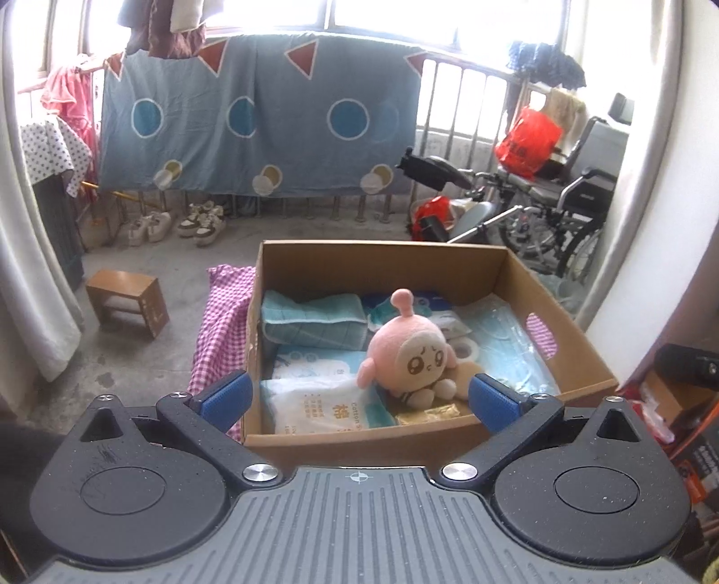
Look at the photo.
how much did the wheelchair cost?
can't tell from the photo
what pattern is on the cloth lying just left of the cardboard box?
a checkered gingham pattern
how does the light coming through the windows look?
very bright and washed out
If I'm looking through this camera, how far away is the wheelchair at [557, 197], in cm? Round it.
It's about 108 centimetres away.
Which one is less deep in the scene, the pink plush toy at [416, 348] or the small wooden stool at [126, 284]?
The pink plush toy is closer to the camera.
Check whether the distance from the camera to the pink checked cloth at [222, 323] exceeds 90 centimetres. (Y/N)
N
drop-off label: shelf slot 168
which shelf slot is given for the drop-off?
the drop-off is shelf slot 168.
